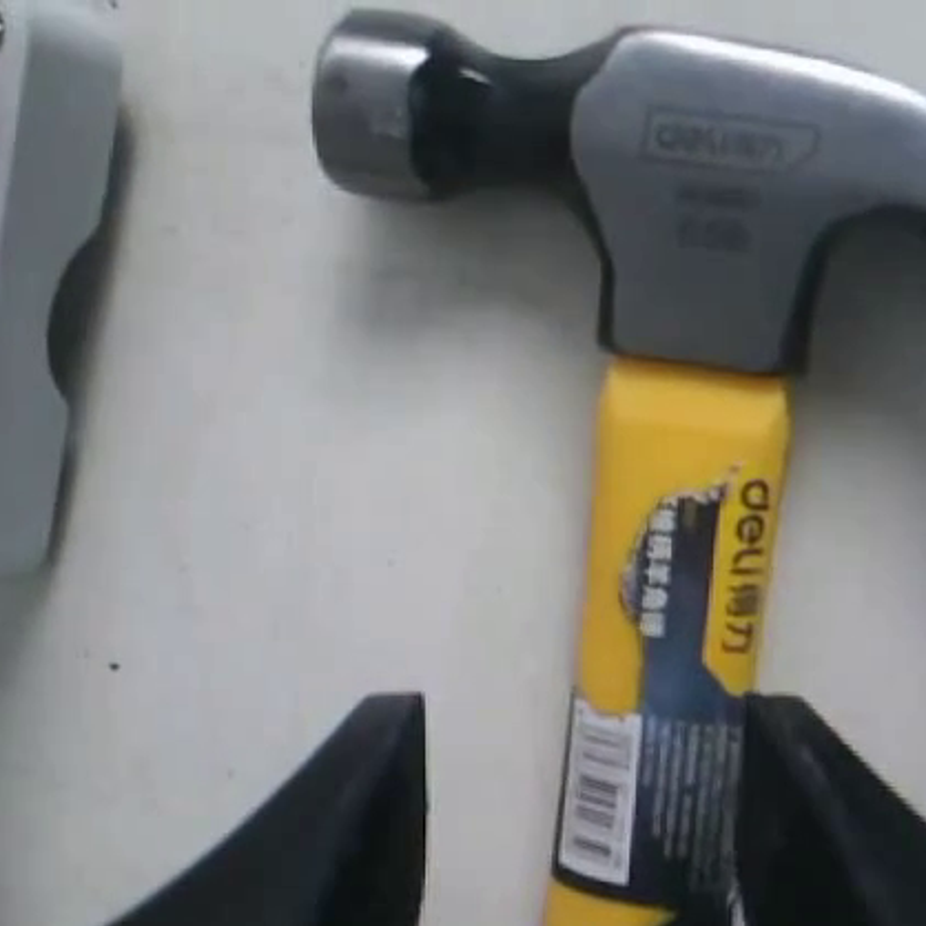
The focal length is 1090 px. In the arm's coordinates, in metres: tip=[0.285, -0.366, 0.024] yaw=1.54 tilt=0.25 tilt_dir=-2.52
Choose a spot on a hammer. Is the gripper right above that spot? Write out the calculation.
Hammer: pixel (687, 543)
Where the gripper would land: (613, 715)
Gap right in the image ≈ 0.008 m
Gap up in the image ≈ 0.022 m
Image right, in the arm's axes = (cos(yaw), sin(yaw)) = (cos(1.54), sin(1.54)) = (0.031, 1.000)
Image up, in the arm's axes = (-sin(yaw), cos(yaw)) = (-1.000, 0.031)
Move = gap right × image right + gap up × image up = 0.008 × (0.031, 1.000) + 0.022 × (-1.000, 0.031) = (-0.022, 0.009) m
Goal = tip + move = (0.285, -0.366) + (-0.022, 0.009) = (0.263, -0.357) m
Length of the move = √((-0.022)² + 0.009²) = 0.024 m
Lined up (within 0.02 m)? 0.024 ≥ 0.02, so no
